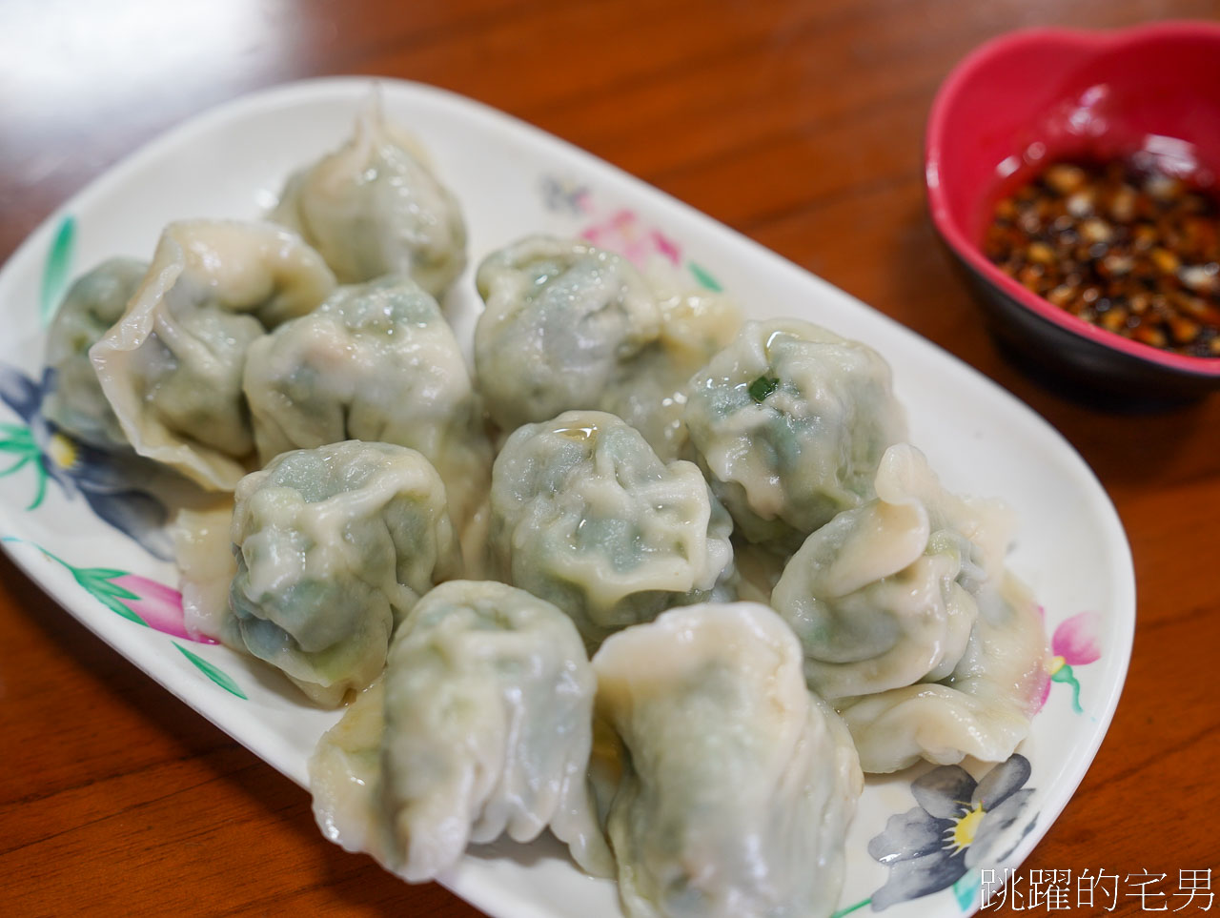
Question: Range to the translucent dumpling wrapper at (466, 738) in meters? Just the number.
Answer: 0.237

